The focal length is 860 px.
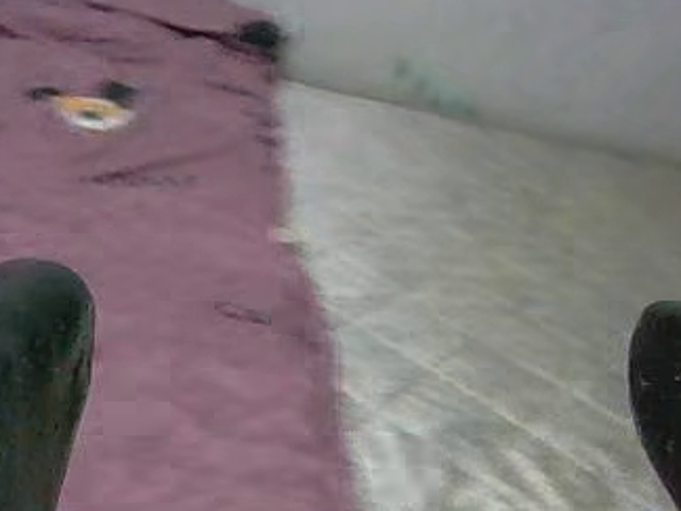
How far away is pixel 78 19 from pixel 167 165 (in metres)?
0.355

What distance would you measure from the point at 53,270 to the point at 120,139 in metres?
0.889

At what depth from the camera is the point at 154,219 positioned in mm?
834

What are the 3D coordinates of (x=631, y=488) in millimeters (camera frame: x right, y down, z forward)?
(247, 198, 735)

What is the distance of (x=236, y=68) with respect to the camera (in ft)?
3.920

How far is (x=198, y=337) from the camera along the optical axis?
2.295 feet

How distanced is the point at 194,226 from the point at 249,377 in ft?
0.730

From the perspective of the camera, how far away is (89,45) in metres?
1.128

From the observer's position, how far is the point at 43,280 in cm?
9.3

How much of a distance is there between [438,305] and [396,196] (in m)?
0.250

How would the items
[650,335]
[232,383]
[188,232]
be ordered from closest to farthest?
1. [650,335]
2. [232,383]
3. [188,232]

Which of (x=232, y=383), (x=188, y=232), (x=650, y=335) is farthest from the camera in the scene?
(x=188, y=232)

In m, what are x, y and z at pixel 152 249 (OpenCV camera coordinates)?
(-0.175, -0.006, 0.791)

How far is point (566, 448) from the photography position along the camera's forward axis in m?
0.755

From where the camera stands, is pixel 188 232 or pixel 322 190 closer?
pixel 188 232

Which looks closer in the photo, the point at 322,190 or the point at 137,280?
the point at 137,280

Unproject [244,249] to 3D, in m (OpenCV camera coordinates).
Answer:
(-0.093, -0.006, 0.830)

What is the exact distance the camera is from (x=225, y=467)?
0.585 metres

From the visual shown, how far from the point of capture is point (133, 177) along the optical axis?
2.920 ft

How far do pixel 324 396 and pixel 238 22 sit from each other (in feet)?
2.384

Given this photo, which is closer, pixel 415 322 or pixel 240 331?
pixel 240 331

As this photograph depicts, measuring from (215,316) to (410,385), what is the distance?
0.607 feet

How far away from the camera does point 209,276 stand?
2.553ft
